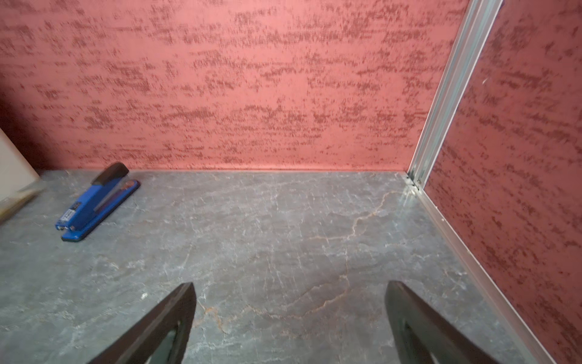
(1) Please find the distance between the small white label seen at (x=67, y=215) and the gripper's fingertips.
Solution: 43.4cm
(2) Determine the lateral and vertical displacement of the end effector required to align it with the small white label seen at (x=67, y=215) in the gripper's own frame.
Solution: 36.4cm left / 11.3cm down
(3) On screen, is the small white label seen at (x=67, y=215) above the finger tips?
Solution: yes
